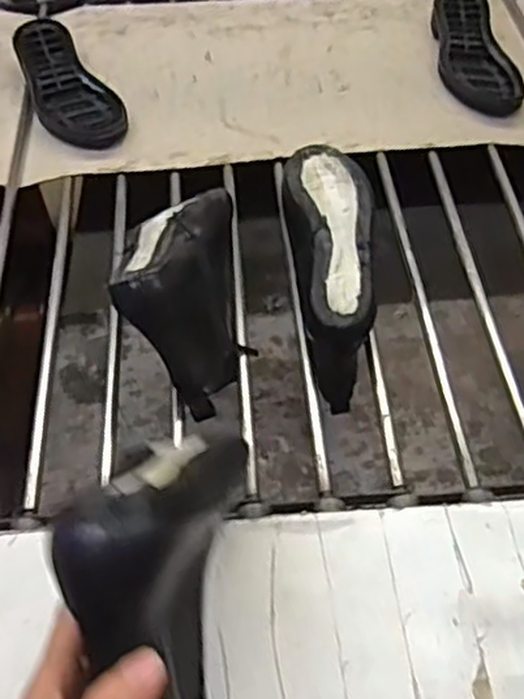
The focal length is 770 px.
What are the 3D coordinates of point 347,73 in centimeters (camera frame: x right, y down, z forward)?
(10.6, -33.9, 95.0)

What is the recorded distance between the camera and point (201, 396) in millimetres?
655

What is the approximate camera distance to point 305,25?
102.5cm

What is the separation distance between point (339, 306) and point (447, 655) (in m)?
0.295

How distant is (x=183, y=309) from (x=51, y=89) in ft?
1.451

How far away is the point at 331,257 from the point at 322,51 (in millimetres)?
419

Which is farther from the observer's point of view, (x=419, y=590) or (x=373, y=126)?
(x=373, y=126)

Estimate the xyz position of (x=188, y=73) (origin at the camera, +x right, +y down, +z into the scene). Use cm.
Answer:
(-9.0, -34.3, 97.3)

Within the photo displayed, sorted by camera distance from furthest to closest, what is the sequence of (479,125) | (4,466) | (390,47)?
(390,47), (479,125), (4,466)

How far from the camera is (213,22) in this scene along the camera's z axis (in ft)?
3.404

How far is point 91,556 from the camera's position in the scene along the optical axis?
0.321 m

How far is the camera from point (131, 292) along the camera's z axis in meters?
0.620

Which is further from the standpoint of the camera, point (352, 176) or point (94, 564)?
point (352, 176)

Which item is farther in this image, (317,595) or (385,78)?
(385,78)

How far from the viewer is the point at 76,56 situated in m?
0.976

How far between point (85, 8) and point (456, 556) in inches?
35.68

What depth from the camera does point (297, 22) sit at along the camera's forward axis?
1.033 metres

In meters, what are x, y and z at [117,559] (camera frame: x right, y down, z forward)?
(-0.059, 0.087, 0.324)

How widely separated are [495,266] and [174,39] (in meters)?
0.536

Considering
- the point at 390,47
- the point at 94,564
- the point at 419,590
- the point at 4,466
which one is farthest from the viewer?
the point at 390,47

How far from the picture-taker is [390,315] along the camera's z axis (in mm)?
923

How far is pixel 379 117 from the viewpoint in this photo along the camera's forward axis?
0.898 meters

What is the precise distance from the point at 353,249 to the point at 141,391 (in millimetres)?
312
